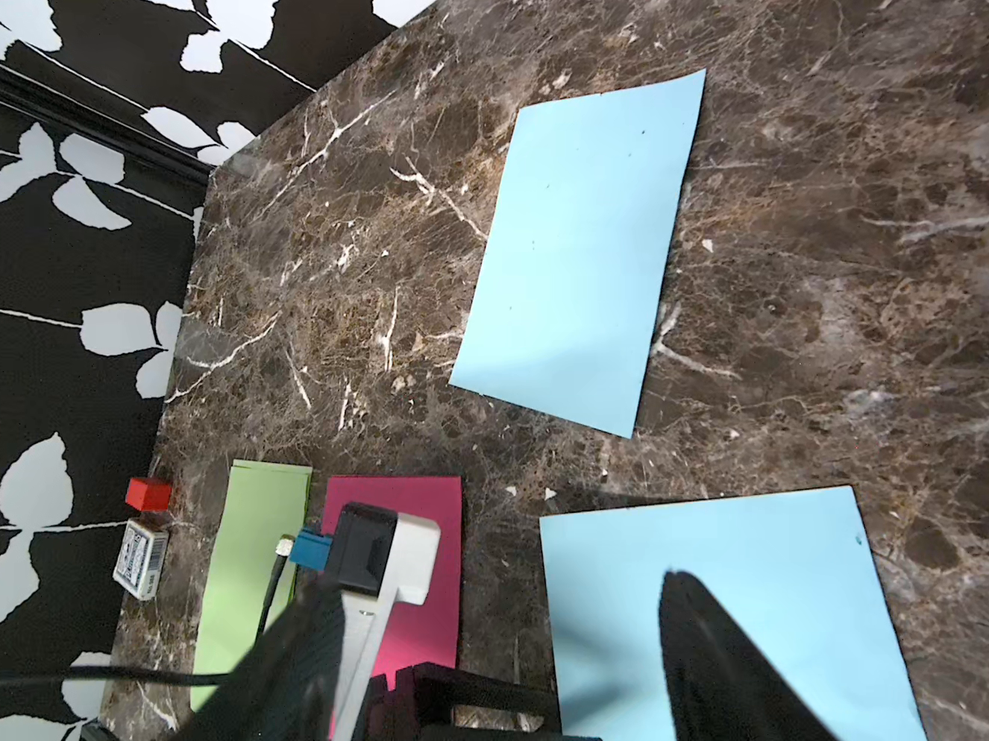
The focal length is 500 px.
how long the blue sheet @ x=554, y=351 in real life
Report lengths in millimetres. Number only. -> 208
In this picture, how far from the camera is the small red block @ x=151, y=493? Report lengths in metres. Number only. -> 0.604
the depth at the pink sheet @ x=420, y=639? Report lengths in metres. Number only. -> 0.332
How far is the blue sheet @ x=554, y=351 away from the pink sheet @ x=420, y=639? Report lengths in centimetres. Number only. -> 19.9
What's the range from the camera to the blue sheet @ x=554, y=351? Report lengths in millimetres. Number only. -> 324
